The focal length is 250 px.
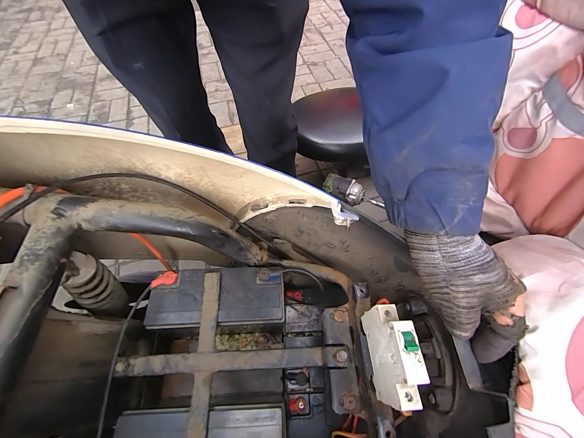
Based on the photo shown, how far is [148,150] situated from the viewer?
264 mm

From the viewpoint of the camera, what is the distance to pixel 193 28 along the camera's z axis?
0.488 metres

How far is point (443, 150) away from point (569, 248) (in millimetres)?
300

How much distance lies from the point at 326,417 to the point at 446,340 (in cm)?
21.5

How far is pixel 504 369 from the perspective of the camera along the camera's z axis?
309mm

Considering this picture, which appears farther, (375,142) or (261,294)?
(261,294)

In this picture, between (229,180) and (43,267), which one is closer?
(43,267)

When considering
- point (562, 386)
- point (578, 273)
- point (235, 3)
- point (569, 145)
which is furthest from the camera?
point (235, 3)

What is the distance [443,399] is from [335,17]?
2.078 m

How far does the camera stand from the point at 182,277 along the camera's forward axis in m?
0.339

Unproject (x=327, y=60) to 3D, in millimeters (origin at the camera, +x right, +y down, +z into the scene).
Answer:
(215, -955, 1488)

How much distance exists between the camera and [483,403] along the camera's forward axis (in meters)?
0.215

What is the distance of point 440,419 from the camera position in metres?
0.245

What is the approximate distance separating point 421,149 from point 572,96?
281 mm

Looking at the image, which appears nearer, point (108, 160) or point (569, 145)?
point (108, 160)

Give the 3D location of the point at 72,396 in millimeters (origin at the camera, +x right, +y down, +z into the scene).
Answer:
(-261, 211, 292)

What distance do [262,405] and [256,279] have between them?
5.61 inches

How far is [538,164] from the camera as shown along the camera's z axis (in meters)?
0.350

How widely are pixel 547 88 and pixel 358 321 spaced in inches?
15.29

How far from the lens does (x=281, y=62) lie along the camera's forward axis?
17.36 inches

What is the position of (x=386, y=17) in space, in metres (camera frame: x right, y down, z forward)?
(0.073, -0.156, 0.191)

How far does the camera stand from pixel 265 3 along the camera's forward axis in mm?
363

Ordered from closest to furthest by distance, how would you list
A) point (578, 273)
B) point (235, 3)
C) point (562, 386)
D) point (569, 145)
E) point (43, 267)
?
point (43, 267) < point (562, 386) < point (578, 273) < point (569, 145) < point (235, 3)
